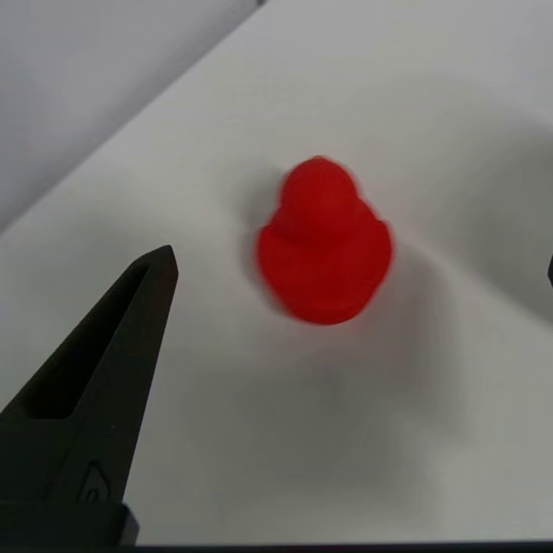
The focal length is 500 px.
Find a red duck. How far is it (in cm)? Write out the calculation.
Position in the image: (325, 250)
Edges: (279, 193), (364, 307)
Size in pixels = sqrt((364 - 279)**2 + (307 - 193)**2) = 142 px
Physical size ~ 4.7 cm
Distance from the camera = focal length * physical size / size in pixels = 500 * 4.7 / 142 = 16.5 cm
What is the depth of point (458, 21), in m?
0.23
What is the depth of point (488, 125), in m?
0.21
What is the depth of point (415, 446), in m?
0.16
